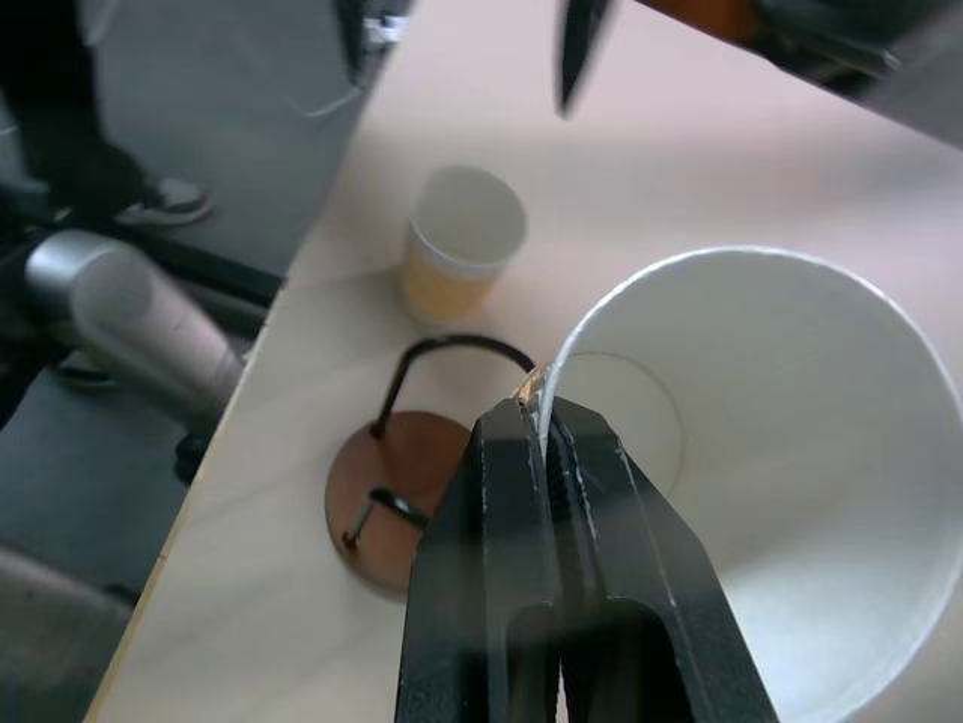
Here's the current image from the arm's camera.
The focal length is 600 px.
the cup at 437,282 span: 102 mm
